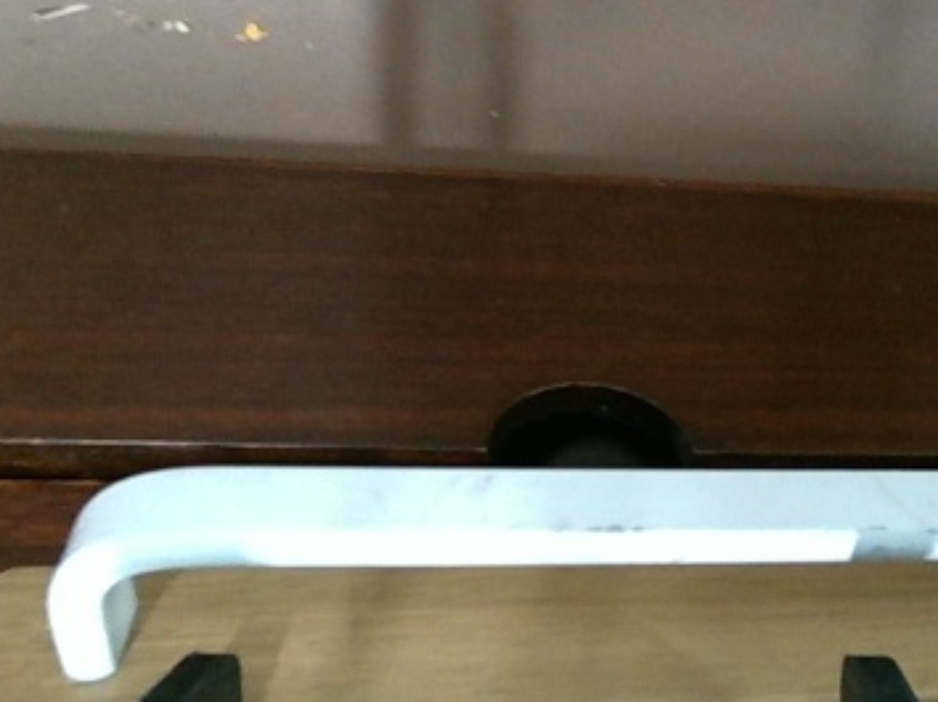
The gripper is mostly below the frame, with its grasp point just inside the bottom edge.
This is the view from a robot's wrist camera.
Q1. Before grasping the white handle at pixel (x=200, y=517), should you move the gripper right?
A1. no

